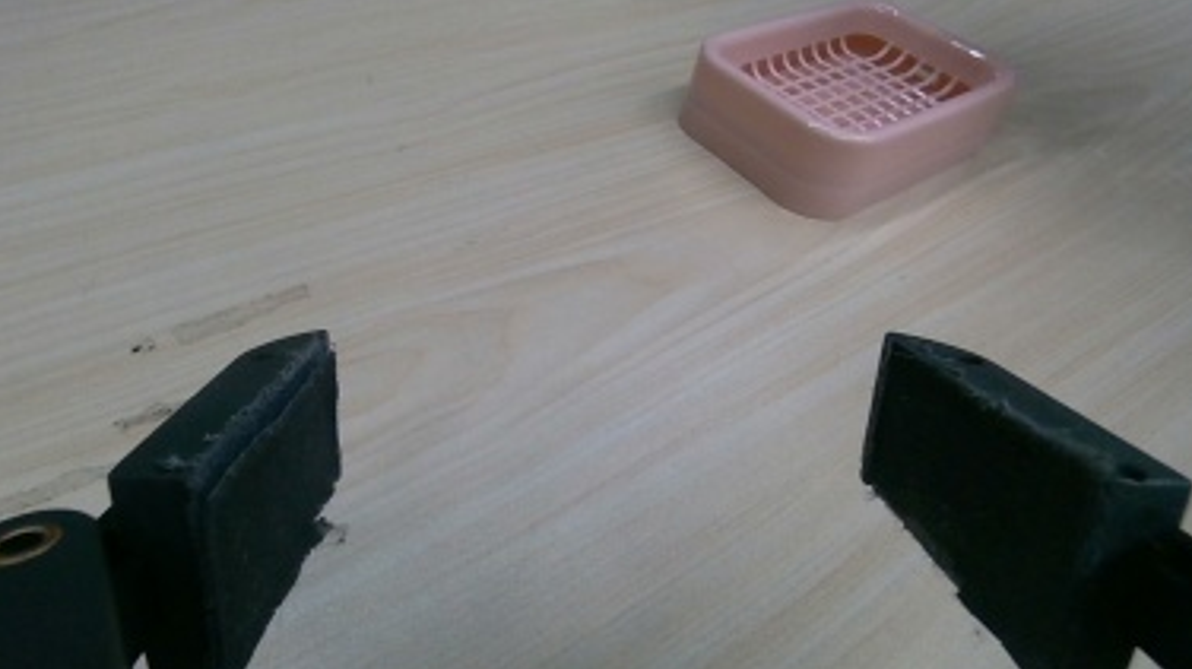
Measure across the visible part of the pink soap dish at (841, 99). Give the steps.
Actual size ~ 11.4 cm
Opposite edges: (705, 43), (953, 162)
Apparent size = sqrt((953 - 705)**2 + (162 - 43)**2) = 275 px
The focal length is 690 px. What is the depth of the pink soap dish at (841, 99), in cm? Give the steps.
Depth = focal length * actual size / apparent size = 690 * 11.4 / 275 = 28.6 cm
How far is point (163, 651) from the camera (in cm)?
6.5
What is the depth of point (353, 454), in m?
0.18
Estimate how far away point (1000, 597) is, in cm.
7.5
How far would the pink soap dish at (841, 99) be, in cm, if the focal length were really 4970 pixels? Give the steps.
Depth = focal length * actual size / apparent size = 4970 * 11.4 / 275 = 206.0 cm
